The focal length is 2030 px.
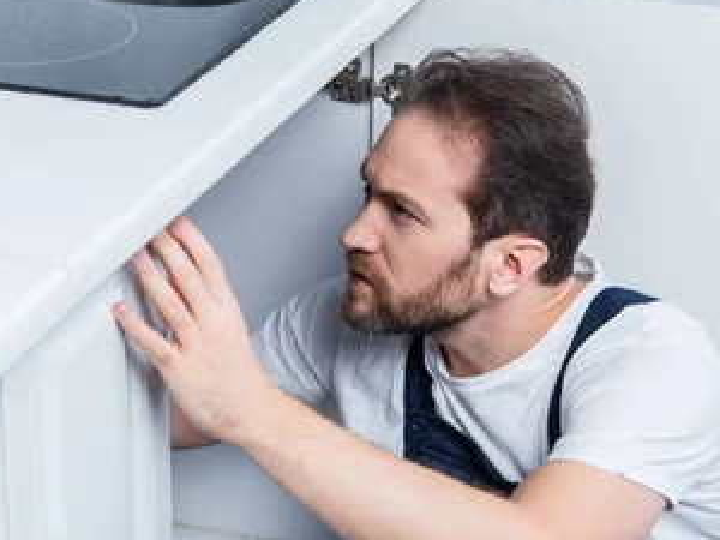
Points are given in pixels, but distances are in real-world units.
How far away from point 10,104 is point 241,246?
61cm

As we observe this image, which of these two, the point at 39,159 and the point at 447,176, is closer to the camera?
the point at 39,159

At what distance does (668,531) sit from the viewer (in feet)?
5.94

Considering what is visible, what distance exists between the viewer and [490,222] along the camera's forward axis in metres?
1.77

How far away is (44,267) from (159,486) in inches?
14.4

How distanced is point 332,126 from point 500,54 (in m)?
0.22

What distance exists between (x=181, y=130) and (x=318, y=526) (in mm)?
854

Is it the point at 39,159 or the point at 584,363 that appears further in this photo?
the point at 584,363

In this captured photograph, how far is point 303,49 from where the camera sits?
1628 mm

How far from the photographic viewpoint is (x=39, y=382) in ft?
4.30

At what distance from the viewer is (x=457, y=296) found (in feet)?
5.81

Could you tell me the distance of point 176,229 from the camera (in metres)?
1.45

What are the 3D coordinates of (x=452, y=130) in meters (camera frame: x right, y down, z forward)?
(0.08, -0.12, 1.77)

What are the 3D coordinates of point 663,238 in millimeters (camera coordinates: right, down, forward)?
(291, -30, 1973)

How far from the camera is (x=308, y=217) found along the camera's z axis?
2.05 meters

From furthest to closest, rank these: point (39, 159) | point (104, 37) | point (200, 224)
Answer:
point (200, 224), point (104, 37), point (39, 159)

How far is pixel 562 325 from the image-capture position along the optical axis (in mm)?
1804

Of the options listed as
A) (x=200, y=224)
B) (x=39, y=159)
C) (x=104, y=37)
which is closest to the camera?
(x=39, y=159)

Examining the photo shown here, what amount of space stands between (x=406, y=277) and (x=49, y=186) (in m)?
0.49

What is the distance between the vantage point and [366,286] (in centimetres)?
179

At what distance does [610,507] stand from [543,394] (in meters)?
0.18

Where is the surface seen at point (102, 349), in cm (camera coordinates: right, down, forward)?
(-18, 5, 140)
